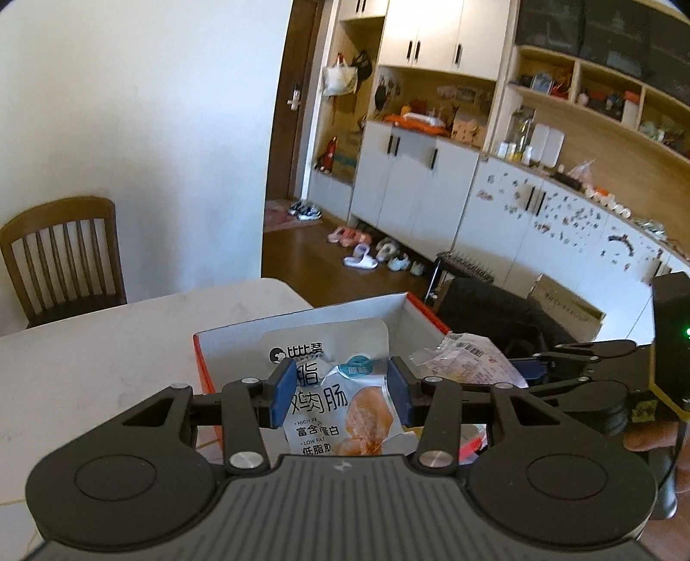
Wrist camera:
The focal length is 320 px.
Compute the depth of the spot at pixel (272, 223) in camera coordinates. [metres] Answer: around 2.67 meters
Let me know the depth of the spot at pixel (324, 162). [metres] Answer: around 2.76 meters
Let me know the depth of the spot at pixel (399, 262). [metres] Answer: around 2.27 meters
